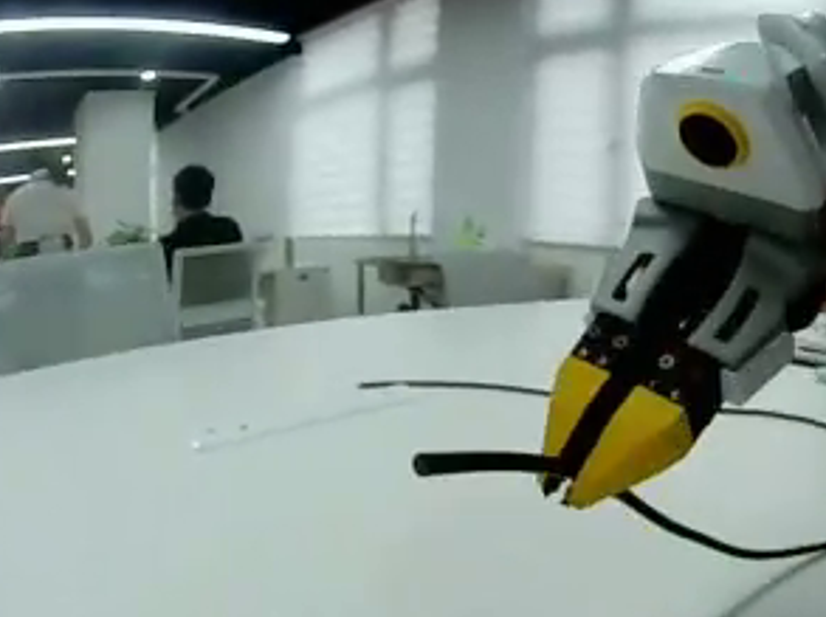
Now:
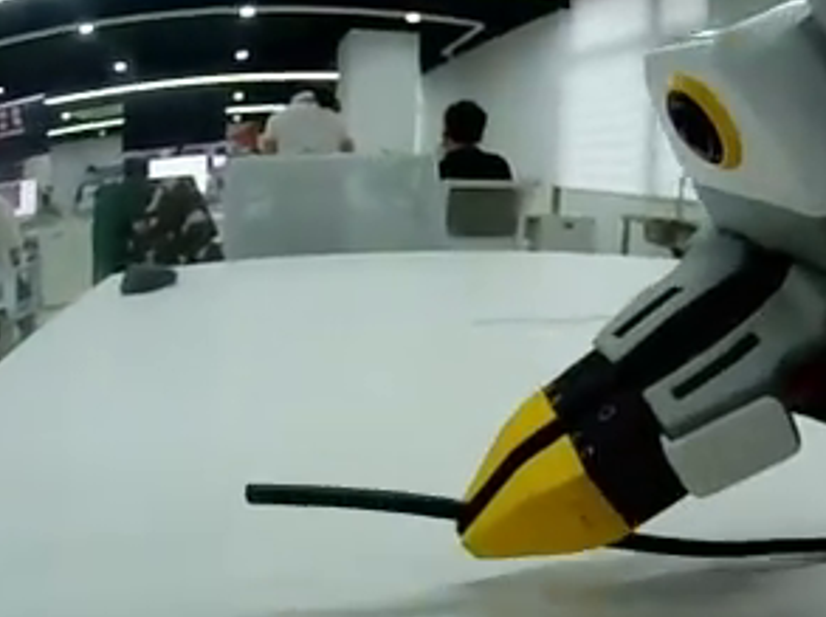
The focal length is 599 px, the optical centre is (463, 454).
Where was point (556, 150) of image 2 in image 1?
[287, 202]
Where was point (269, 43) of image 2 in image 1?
[11, 112]
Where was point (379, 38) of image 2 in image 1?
[115, 98]
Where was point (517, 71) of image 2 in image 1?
[247, 125]
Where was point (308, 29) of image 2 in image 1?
[48, 94]
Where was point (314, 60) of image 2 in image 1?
[53, 126]
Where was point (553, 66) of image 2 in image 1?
[284, 115]
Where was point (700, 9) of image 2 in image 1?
[431, 46]
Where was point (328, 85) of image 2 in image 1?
[65, 151]
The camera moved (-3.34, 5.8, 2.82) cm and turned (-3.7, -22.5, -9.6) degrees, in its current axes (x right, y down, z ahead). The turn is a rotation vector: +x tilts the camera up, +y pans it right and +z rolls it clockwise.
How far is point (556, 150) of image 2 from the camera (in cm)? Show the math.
In image 1: (287, 202)
Lens distortion: too large to triangulate
Depth ~ 440.6 cm
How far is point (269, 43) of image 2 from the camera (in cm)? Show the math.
In image 1: (11, 112)
Lens distortion: too large to triangulate
Depth ~ 528.9 cm
